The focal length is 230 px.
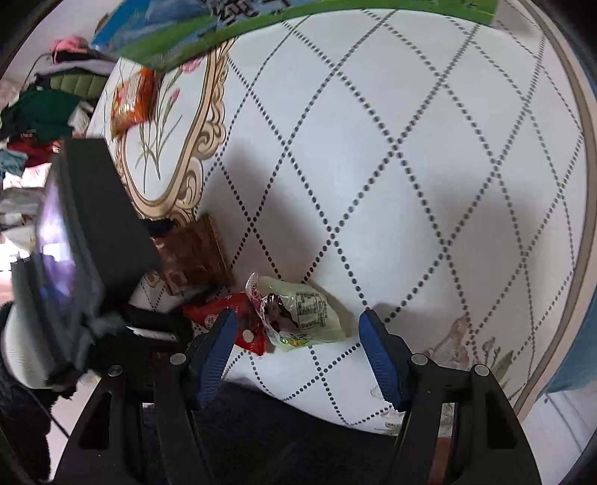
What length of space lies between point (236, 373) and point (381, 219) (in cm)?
16.9

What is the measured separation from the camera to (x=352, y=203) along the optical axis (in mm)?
117

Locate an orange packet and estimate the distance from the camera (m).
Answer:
(130,100), 0.167 m

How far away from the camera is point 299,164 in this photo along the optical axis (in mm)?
125

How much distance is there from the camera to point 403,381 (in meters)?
0.060

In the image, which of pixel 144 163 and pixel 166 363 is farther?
pixel 144 163

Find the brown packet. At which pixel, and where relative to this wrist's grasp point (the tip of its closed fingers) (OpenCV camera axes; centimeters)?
(194, 257), offset (-7.7, -3.3, 3.0)

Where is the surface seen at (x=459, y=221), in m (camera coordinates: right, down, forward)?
(0.084, -0.016, 0.097)

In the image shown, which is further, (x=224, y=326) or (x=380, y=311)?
(x=380, y=311)

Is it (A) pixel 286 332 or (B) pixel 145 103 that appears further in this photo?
(B) pixel 145 103

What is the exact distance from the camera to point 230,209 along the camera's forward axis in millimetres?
150

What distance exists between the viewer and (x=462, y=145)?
89 millimetres

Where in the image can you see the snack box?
[223, 37]

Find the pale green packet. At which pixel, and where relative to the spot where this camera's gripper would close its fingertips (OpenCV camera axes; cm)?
(306, 313), offset (0.4, -0.2, -0.1)

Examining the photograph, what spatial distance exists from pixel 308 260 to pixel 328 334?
45 millimetres

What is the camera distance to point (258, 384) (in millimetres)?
168

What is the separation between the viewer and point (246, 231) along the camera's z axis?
14.6cm

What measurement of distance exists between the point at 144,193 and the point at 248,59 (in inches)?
6.46

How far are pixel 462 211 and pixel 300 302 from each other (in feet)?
0.334

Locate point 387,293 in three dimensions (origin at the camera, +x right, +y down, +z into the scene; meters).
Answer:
(0.049, 0.022, 0.116)

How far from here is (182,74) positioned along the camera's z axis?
0.159m

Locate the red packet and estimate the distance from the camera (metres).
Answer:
(245, 318), 0.146 metres
